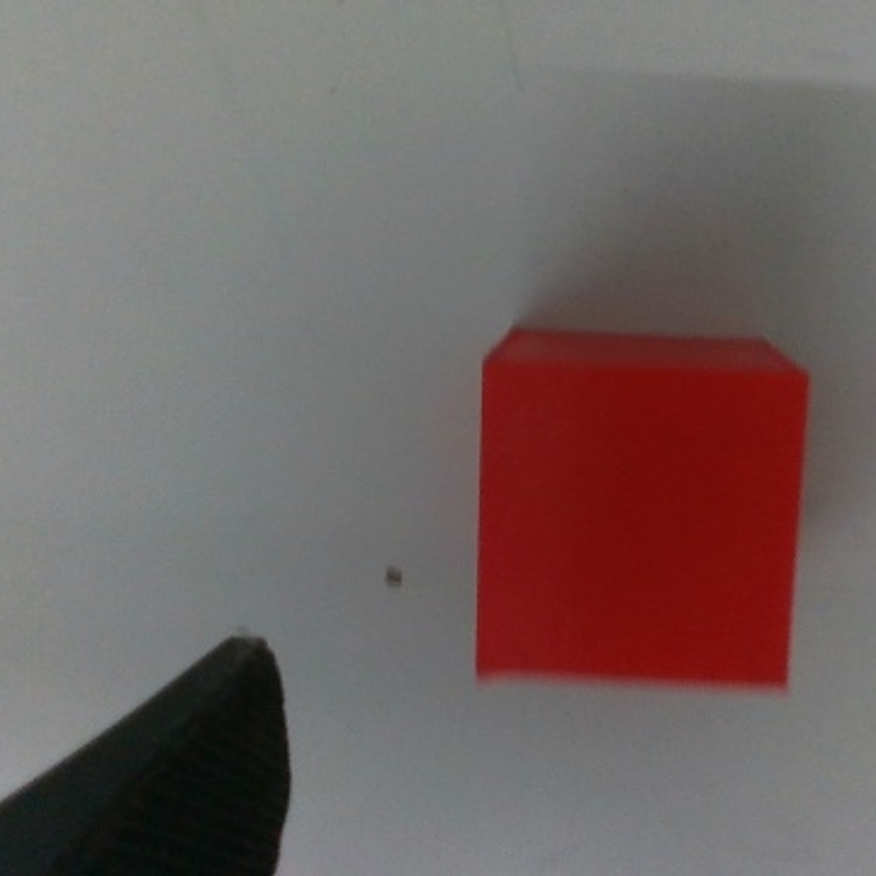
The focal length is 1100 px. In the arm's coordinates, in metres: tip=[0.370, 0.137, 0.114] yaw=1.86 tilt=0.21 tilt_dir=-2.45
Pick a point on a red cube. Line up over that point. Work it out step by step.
Red cube: pixel (643, 427)
Spot straight below the gripper: (627, 584)
Gap right in the picture ≈ 0.002 m
Gap up in the picture ≈ 0.024 m
Picture right, in the arm's axes = (cos(yaw), sin(yaw)) = (cos(1.86), sin(1.86)) = (-0.285, 0.958)
Picture up, in the arm's axes = (-sin(yaw), cos(yaw)) = (-0.958, -0.285)
Move = gap right × picture right + gap up × picture up = 0.002 × (-0.285, 0.958) + 0.024 × (-0.958, -0.285) = (-0.024, -0.005) m
Target = tip + move = (0.370, 0.137) + (-0.024, -0.005) = (0.346, 0.132) m
Distance to move = √((-0.024)² + (-0.005)²) = 0.025 m
Lined up before the move (within 0.02 m)? 0.025 ≥ 0.02, so no
